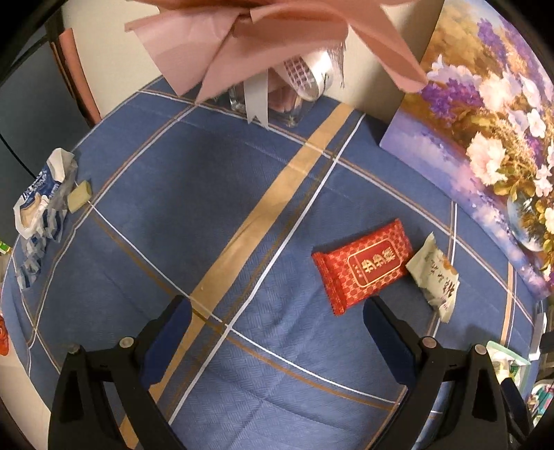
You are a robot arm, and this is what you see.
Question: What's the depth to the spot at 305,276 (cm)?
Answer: It's roughly 18.9 cm from the lens.

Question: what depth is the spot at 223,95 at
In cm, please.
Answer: I'd say 29.2 cm.

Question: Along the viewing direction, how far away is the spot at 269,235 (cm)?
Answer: The spot at 269,235 sits about 20.1 cm away.

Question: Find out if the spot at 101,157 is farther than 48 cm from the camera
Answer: no

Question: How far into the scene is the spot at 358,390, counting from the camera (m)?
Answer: It's 0.149 m away.

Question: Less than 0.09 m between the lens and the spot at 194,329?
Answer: no

